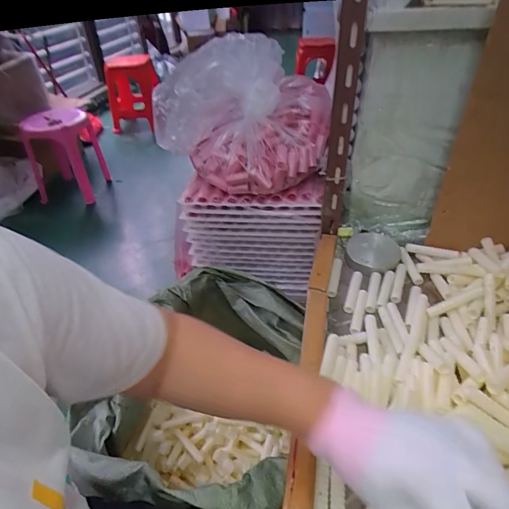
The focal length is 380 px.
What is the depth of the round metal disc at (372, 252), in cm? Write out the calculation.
Edge pixels: (344, 255), (401, 255)
True span ≈ 9.6 cm
Apparent span = 401 − 344 = 57 px
Depth = focal length × true span ÷ apparent span = 380 × 9.6 ÷ 57 = 64.0 cm
